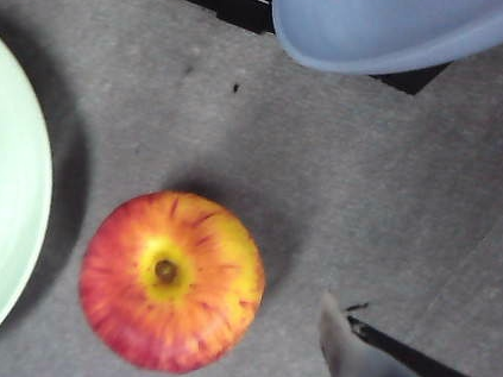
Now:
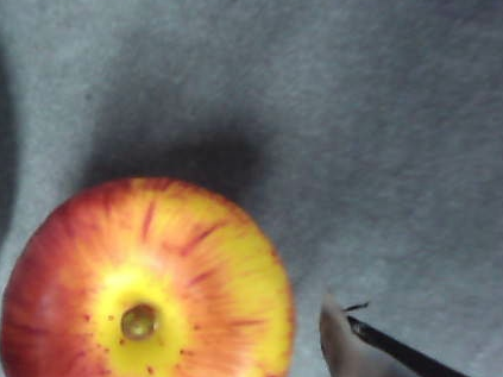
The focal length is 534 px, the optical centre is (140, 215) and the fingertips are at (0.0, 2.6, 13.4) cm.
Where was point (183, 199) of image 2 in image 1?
[195, 198]
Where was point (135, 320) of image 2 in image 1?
[164, 265]
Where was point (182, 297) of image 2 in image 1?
[192, 252]
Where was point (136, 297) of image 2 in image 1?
[164, 254]
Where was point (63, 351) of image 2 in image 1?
[120, 283]
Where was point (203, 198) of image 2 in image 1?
[207, 199]
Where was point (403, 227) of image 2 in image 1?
[349, 244]
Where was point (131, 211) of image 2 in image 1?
[164, 203]
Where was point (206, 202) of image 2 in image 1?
[209, 202]
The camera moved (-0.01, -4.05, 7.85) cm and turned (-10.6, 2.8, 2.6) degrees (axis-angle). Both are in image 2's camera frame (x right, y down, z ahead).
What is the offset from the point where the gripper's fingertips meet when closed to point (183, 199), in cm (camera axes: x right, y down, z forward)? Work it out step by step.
Match in image 1: (195, 198)
Lens distortion: small
With the camera's turn undone = (195, 198) rotated by (10.6, -2.8, -2.6) degrees = (167, 96)
Disparity in y = 96 - 199 = -103 px
Pixels from centre = 96 - 215 = -119 px
Depth = (focal length × move down - pixels from centre × move ahead) / disparity = (534 × (-4.05) - (-119) × 7.85) / (-103) = (-2162.7 - (-934.15)) / (-103) = -1228.55 / (-103) = 11.9 cm
Right of the camera = (x - centre x) × depth / focal length = (183 - 140) × 11.9 / 534 = 1.0 cm
Down from the camera = (y - centre y) × depth / focal length = (199 - 215) × 11.9 / 534 = -0.4 cm
From the fingertips = (right, down, depth) - fingertips = (1.0, -0.4, 11.9) - (0.0, 2.6, 13.4) = (1.0, -3.0, -1.5) cm
Would closing now pinch that exact spot? no
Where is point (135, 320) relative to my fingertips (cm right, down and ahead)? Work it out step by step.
Match in image 1: (164, 265)
Lens distortion: small
With the camera's turn undone = (164, 265) rotated by (10.6, -2.8, -2.6) degrees = (138, 165)
Disparity in y = 165 - 320 = -155 px
Pixels from centre = 165 - 215 = -50 px
Depth = (focal length × move down - pixels from centre × move ahead) / disparity = (534 × (-4.05) - (-50) × 7.85) / (-155) = (-2162.7 - (-392.5)) / (-155) = -1770.2 / (-155) = 11.4 cm
Right of the camera = (x - centre x) × depth / focal length = (135 - 140) × 11.4 / 534 = -0.1 cm
Down from the camera = (y - centre y) × depth / focal length = (320 - 215) × 11.4 / 534 = 2.2 cm
From the fingertips = (right, down, depth) - fingertips = (-0.1, 2.2, 11.4) - (0.0, 2.6, 13.4) = (-0.1, -0.4, -2.0) cm
Would closing now pinch that exact spot? maybe
